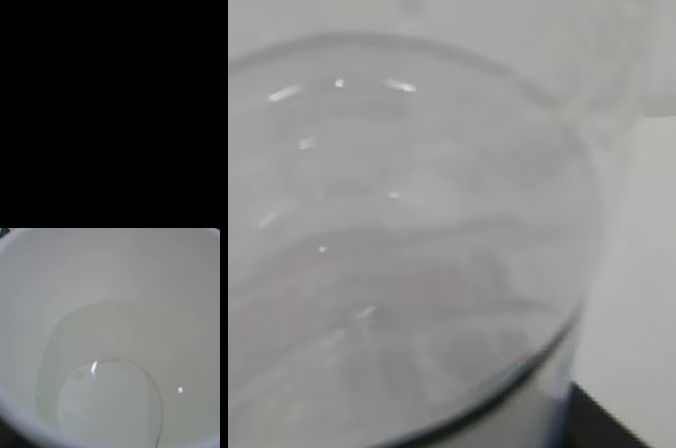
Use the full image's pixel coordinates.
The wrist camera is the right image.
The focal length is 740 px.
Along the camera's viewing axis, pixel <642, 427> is 0.220 m out.
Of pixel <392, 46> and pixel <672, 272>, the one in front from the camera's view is pixel <672, 272>.
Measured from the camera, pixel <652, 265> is 0.274 m away.
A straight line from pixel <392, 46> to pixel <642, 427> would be 0.201 m long.
